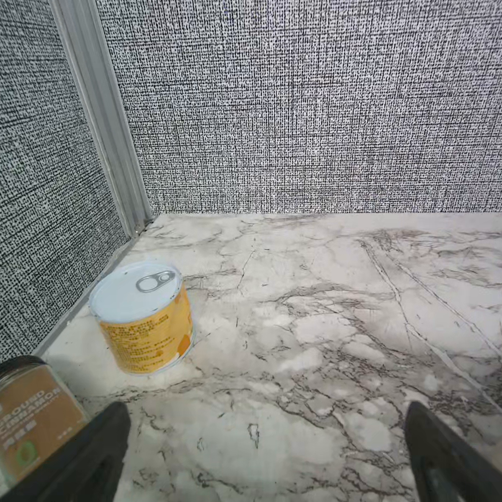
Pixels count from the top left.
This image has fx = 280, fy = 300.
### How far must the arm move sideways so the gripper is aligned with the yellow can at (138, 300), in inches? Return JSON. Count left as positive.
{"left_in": 3.9}

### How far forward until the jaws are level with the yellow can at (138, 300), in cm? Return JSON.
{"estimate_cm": 12.5}

